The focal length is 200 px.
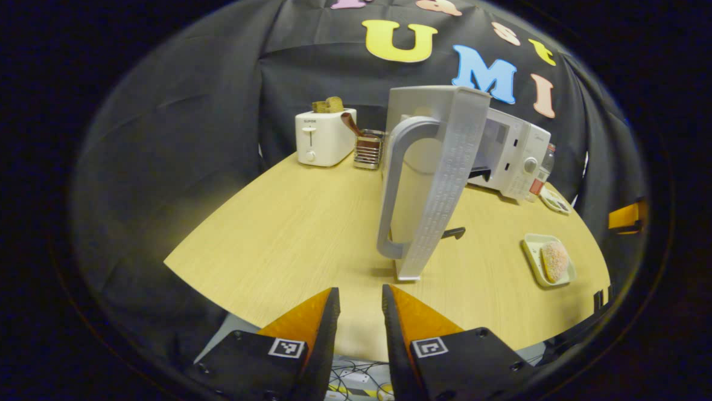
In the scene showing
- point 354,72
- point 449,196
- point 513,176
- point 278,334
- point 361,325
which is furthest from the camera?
point 354,72

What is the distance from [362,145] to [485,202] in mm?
381

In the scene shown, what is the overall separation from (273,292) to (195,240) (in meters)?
0.214

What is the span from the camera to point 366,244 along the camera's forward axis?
304 mm

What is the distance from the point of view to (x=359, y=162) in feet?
1.759

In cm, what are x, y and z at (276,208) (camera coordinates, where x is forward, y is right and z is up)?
(36.9, -16.3, -1.8)

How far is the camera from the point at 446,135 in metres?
0.122

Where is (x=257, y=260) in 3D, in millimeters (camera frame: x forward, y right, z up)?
(255, -152, -103)

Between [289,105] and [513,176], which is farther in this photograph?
[289,105]

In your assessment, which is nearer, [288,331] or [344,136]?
[288,331]

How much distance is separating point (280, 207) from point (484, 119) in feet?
1.230

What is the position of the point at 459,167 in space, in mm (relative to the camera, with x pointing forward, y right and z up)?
(135, 82, 30)

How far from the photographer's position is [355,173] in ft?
1.731

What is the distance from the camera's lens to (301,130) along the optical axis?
479 millimetres

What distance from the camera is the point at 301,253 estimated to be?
10.92 inches

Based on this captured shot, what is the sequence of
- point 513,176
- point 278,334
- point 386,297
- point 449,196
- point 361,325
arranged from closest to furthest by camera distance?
1. point 278,334
2. point 386,297
3. point 449,196
4. point 361,325
5. point 513,176

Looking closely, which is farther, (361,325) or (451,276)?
(451,276)

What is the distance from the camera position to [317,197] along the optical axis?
41.3cm

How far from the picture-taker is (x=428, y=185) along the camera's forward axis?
154 millimetres

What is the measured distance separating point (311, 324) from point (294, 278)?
0.169m

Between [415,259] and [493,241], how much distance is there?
237 millimetres

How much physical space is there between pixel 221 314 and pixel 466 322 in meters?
0.990

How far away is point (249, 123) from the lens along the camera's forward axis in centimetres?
72.3
